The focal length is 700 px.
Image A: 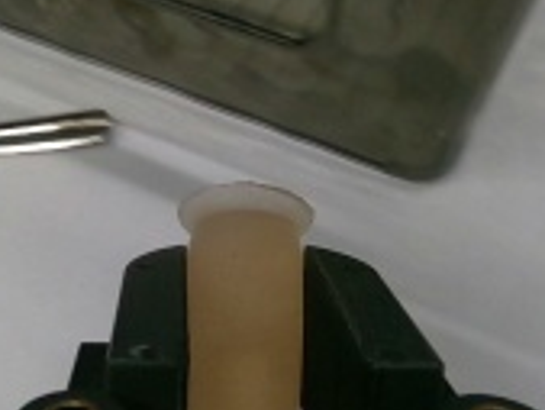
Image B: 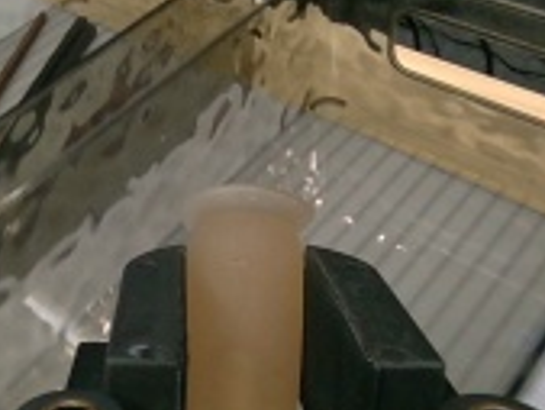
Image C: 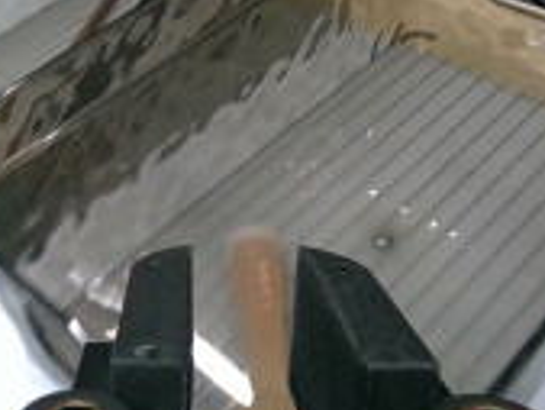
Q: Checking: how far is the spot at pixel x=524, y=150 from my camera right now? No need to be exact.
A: 32 centimetres
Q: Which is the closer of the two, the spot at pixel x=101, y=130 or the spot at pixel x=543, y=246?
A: the spot at pixel x=101, y=130
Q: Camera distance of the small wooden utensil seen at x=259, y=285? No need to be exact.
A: 27 centimetres
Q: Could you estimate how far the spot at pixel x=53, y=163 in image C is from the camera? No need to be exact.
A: 23 centimetres
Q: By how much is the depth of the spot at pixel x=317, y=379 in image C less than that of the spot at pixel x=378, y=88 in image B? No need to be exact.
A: 25 centimetres
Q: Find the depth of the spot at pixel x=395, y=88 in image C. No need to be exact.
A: 35 centimetres
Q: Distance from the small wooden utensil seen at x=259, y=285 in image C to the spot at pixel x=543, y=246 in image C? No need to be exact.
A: 11 centimetres
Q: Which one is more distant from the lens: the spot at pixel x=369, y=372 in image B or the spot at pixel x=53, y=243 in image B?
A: the spot at pixel x=53, y=243 in image B
